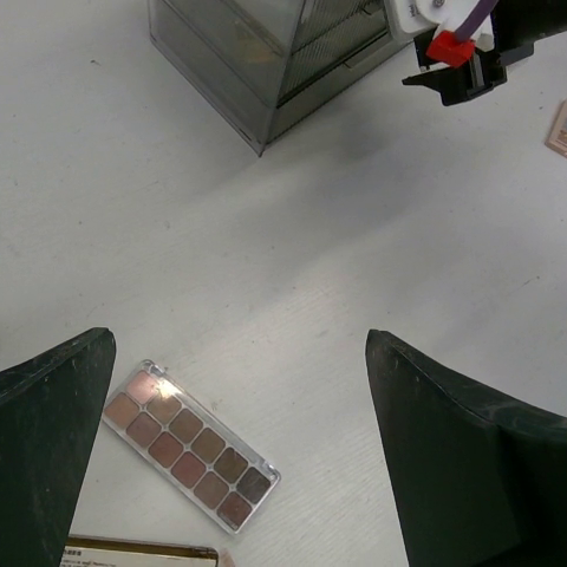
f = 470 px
How wide is the brown palette at <189, 447>, for grasping purposes in centimeters? Number only.
5.3
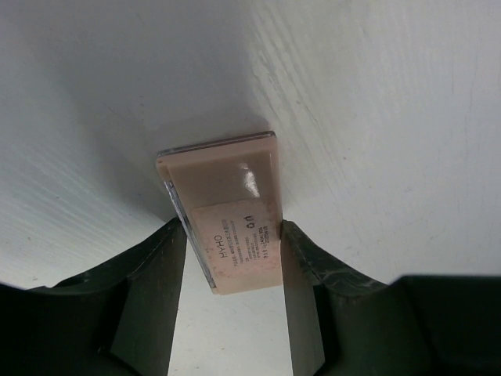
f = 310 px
How wide is the pink palette at <227, 203>, for grasping purposes in centimeters? Number only.
4.3
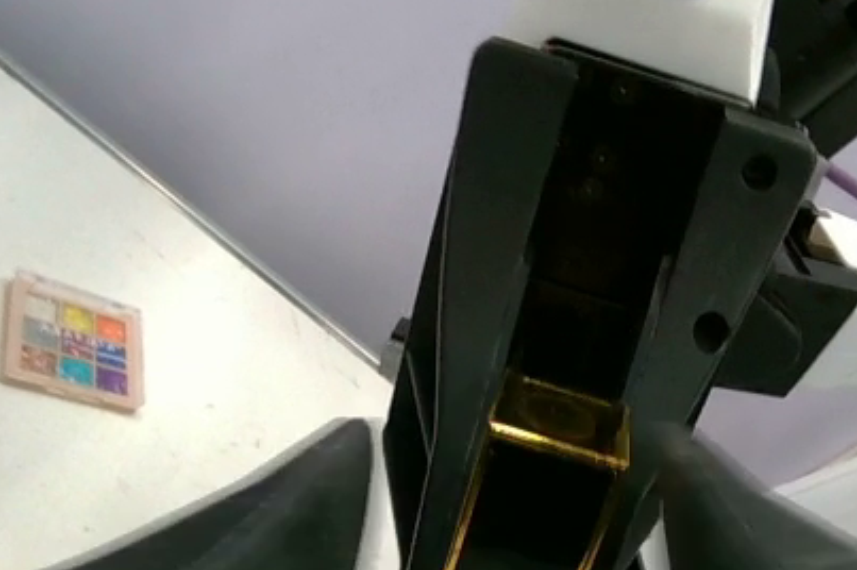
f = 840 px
How wide is the multicoloured palette at <75, 339>, for grasping purposes in centimeters? Number only.
7.5
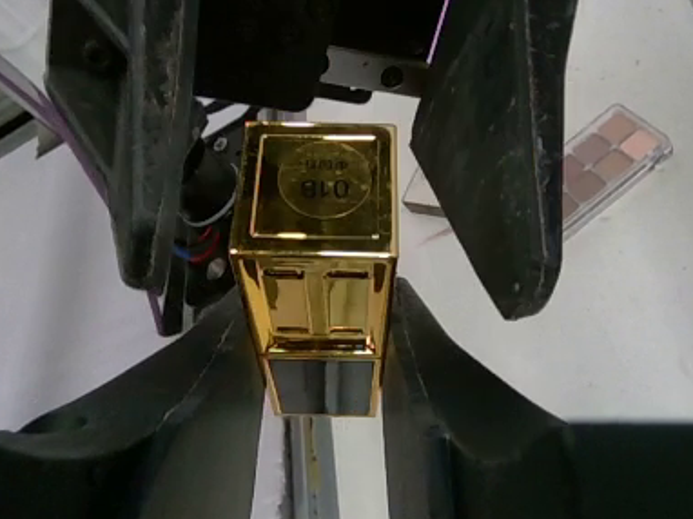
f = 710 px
How wide is the black-gold lipstick tube at <314, 256>, for grasping purposes in centimeters? Number only.
2.5
